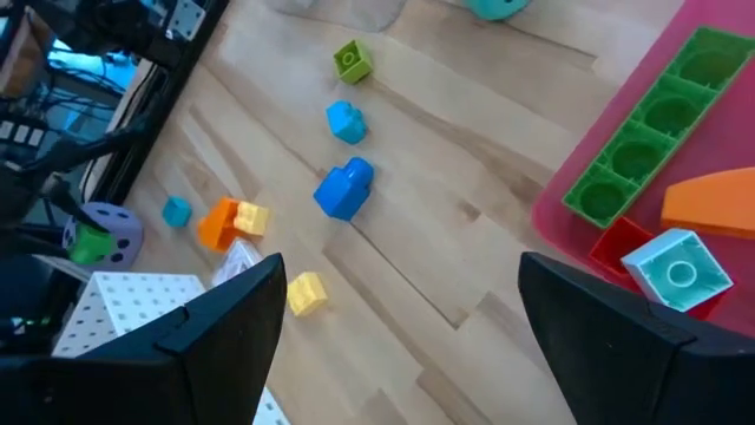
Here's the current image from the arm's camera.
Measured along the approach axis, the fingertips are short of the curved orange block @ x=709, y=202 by 10.3 cm.
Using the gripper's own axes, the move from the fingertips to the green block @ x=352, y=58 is 3.6 cm to the left, 6.4 cm up and 33.2 cm forward.
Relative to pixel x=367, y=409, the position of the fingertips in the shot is higher.
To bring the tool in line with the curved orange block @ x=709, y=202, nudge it right.
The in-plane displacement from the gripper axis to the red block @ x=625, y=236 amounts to 13.7 cm to the right and 3.7 cm down.
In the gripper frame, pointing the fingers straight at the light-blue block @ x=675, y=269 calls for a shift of 12.0 cm to the right and 2.6 cm down.
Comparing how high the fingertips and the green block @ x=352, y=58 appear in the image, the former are lower.
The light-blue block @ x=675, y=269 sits 13.3 cm from the gripper's fingertips.
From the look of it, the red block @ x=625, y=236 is 22.4 cm from the camera.
